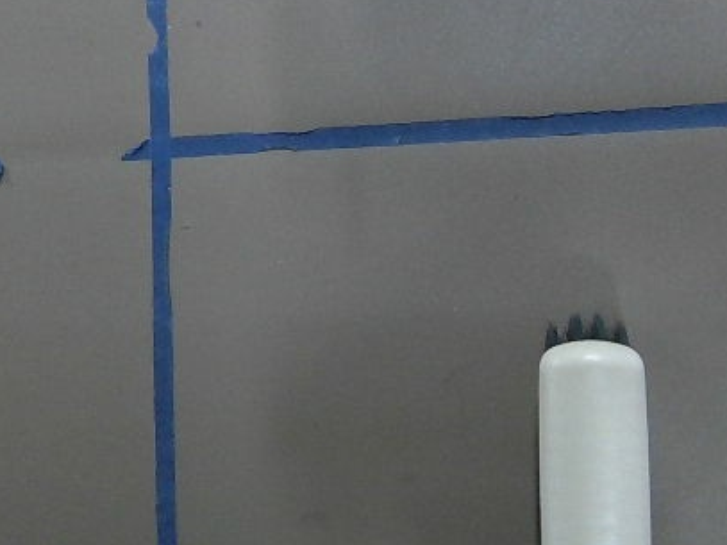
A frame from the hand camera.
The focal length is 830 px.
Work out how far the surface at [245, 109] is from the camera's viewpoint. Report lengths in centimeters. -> 38.7 cm
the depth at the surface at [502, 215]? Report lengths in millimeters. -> 361 mm
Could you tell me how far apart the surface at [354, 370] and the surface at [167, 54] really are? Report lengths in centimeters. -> 17.3 cm
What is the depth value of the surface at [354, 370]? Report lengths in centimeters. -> 37.9 cm
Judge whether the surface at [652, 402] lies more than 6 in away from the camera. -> yes
